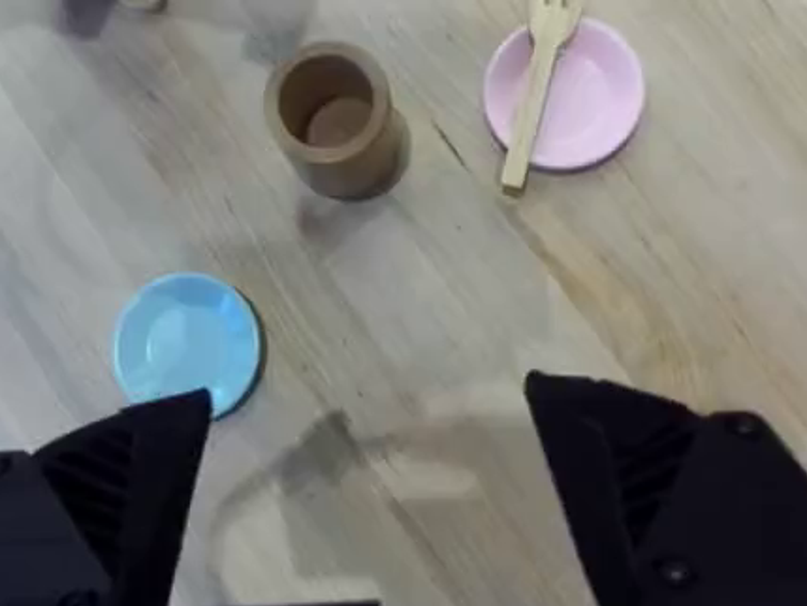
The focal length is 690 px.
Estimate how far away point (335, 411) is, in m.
0.356
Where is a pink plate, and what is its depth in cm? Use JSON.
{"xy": [595, 95], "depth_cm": 34.9}
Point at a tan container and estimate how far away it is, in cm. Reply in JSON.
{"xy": [332, 117], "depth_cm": 36.2}
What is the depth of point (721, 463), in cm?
12.7
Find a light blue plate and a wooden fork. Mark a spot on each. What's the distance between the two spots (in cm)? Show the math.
Light blue plate: at (189, 343), depth ≈ 36.4 cm
Wooden fork: at (535, 85), depth ≈ 34.2 cm
Offset in the image plane ≈ 21.9 cm
Depth offset = 36.4 - 34.2 = 2.2 cm
Total distance = √(offset in the image plane² + depth offset²) = √(21.9² + 2.2²) = 22.0 cm
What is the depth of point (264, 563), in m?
0.353
